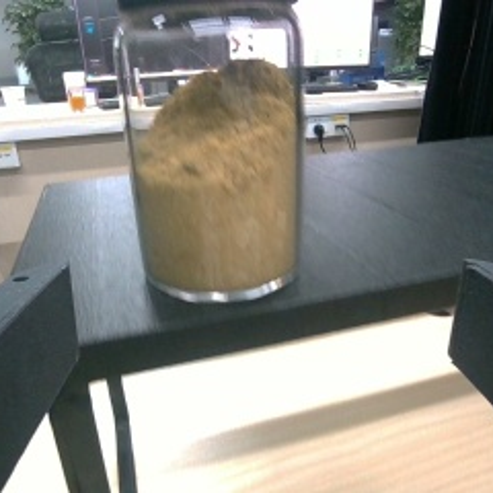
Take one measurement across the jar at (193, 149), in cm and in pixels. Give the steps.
Actual size ~ 7.9 cm
Edge pixels: (130, 151), (300, 148)
Apparent size = sqrt((300 - 130)**2 + (151 - 148)**2) = 170 px
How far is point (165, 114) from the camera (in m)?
0.19
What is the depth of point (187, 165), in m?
0.19
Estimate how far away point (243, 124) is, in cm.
18.8
